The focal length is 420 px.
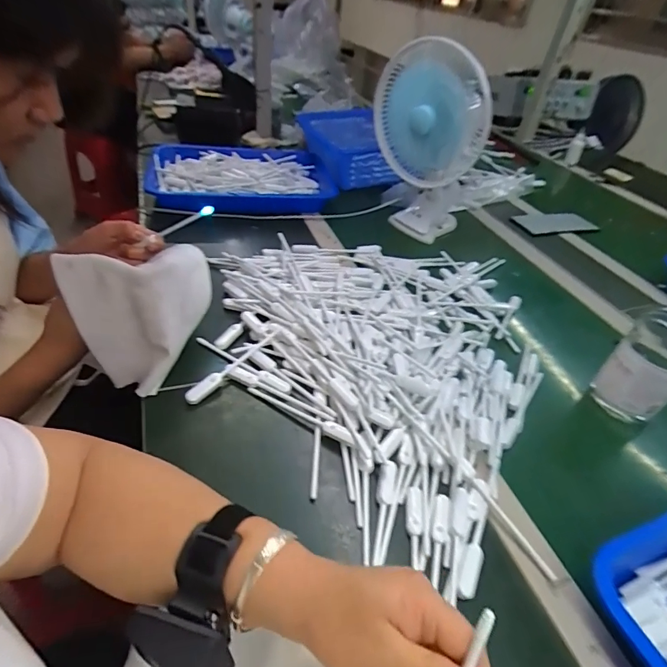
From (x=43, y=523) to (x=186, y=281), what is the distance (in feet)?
0.809

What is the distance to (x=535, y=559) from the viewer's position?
364 millimetres

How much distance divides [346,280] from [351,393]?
0.231m

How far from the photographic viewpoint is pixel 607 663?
1.043 feet

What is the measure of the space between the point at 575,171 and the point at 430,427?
119.0cm

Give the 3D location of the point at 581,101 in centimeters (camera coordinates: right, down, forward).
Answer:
(91.4, -85.5, 153.7)

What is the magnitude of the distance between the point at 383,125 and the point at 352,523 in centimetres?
68.3

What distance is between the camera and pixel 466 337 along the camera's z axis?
57.3 cm

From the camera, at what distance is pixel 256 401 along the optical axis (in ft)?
1.541

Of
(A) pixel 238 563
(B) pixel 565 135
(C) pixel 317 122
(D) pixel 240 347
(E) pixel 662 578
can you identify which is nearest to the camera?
(A) pixel 238 563

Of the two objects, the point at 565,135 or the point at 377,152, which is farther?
the point at 565,135

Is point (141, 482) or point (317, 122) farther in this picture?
point (317, 122)

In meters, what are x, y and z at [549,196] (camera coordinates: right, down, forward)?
(0.713, -0.450, 1.372)

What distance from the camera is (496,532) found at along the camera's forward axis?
1.233 ft

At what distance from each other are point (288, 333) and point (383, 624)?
352 millimetres

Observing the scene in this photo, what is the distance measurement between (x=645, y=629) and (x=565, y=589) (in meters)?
0.055

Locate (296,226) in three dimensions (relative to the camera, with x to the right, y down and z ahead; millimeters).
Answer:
(-74, -212, 823)

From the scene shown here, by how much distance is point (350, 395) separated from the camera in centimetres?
44.8

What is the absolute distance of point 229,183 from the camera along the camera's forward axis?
849mm

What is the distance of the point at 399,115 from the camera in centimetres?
72.9

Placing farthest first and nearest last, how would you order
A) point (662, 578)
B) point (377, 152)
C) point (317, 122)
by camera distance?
point (317, 122)
point (377, 152)
point (662, 578)

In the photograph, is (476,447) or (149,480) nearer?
(149,480)

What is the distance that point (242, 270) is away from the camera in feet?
2.081
